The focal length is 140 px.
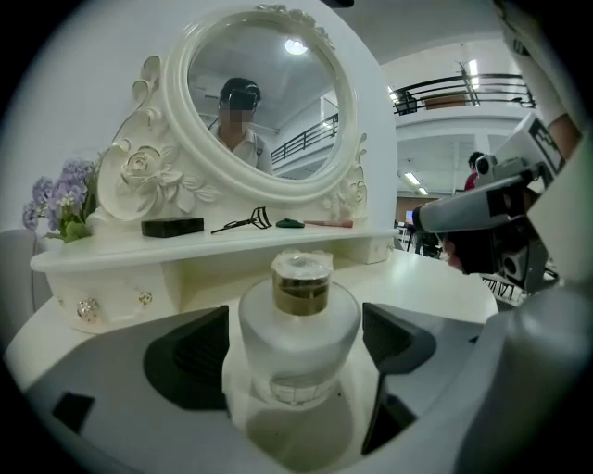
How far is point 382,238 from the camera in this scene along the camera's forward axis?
0.33 metres

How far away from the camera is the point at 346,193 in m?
0.39

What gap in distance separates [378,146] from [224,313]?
2.540ft

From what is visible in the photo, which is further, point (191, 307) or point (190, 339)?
point (191, 307)

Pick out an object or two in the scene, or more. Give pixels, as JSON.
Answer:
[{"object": "small bottle", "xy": [298, 325]}]

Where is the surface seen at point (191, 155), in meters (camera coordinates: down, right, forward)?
(-0.125, -0.162, 0.165)

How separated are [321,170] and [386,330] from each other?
0.37 m

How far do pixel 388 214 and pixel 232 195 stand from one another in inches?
31.25

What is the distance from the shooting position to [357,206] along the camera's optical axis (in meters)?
0.43

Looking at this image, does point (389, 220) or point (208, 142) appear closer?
point (208, 142)

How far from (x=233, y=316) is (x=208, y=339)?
0.08 m

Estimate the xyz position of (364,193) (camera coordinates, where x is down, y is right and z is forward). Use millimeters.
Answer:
(-150, 229, 440)

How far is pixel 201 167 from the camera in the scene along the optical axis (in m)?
0.18

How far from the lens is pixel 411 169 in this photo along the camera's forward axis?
10.542ft

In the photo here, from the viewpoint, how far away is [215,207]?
212mm

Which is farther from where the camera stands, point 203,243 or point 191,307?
point 191,307

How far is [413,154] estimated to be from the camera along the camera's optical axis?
7.743ft

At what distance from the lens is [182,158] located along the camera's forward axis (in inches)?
6.40
